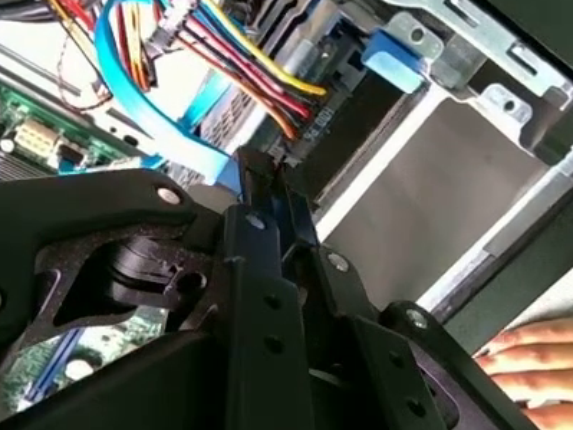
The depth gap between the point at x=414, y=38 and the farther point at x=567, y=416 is 24.5 centimetres.
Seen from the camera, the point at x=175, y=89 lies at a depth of 31.2 centimetres.
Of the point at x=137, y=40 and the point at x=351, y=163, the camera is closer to the point at x=351, y=163.
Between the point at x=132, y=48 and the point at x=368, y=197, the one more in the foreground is the point at x=132, y=48.
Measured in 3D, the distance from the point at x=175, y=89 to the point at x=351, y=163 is 16.1 centimetres.
